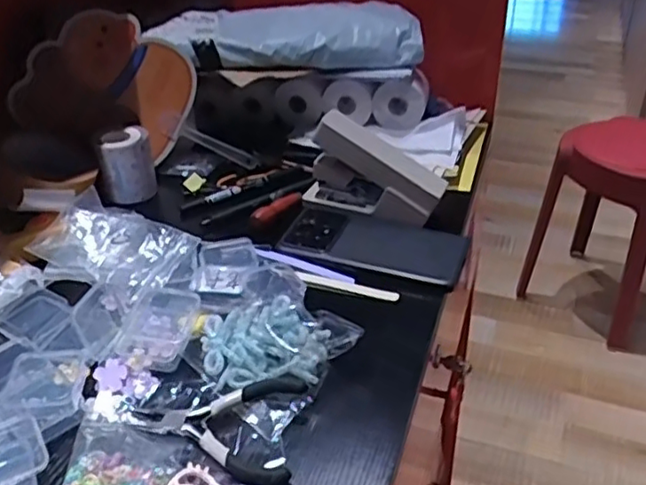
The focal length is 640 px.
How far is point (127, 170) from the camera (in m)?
0.630
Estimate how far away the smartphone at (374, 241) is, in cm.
58.0
